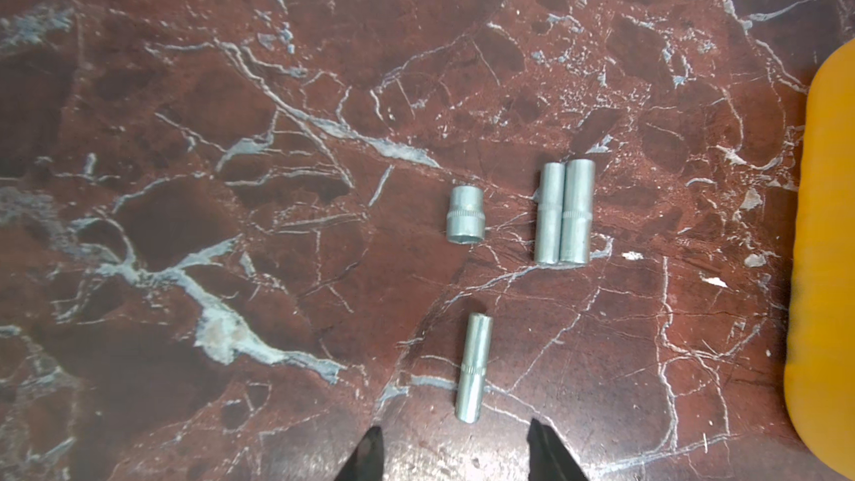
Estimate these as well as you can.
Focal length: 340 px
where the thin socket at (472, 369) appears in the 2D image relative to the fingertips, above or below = above
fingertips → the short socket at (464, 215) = 3 inches
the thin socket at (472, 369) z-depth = 6 inches
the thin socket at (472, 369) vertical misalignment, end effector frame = 1 inch down
